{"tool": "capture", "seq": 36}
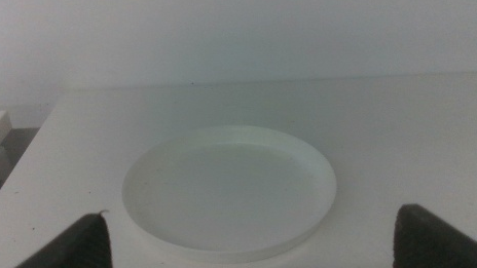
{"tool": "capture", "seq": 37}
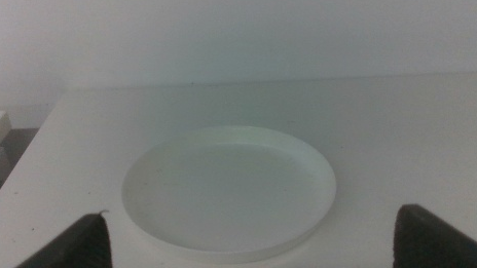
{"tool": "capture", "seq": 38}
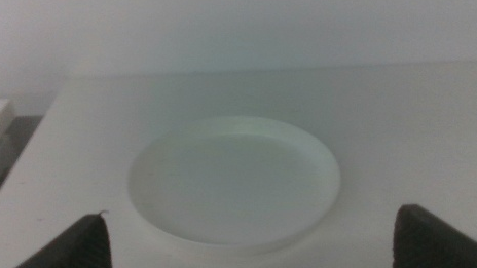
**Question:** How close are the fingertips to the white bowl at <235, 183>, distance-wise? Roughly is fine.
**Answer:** 31 centimetres

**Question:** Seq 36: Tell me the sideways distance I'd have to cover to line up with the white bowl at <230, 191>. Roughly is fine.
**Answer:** Left: 1 centimetre

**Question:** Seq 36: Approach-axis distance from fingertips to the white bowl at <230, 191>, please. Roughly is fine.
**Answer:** 28 centimetres

